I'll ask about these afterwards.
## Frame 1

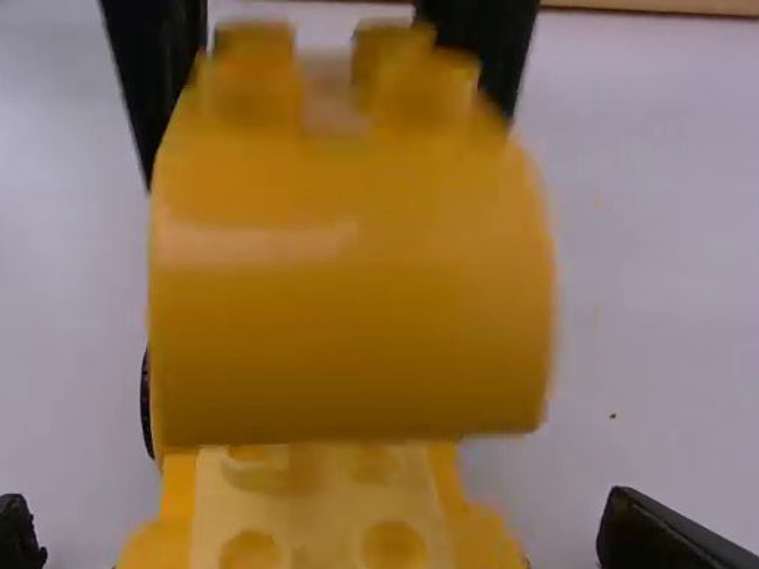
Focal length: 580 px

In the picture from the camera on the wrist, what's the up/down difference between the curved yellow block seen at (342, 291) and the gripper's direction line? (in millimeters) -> up 54
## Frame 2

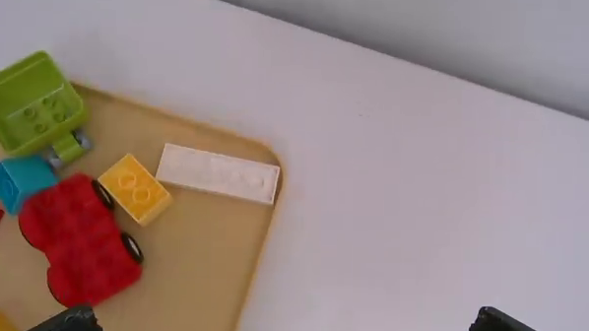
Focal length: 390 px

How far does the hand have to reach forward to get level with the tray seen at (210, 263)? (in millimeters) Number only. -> 178
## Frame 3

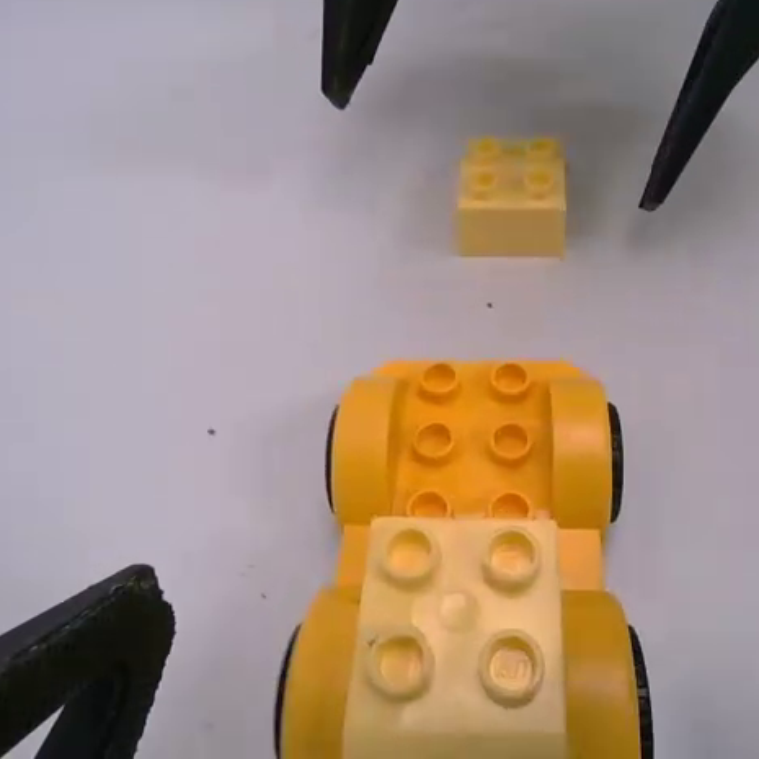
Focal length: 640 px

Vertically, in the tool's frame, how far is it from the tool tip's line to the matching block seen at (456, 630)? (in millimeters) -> down 5
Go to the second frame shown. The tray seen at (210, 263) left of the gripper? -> yes
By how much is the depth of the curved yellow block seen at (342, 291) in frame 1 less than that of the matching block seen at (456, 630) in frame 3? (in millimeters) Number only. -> 50
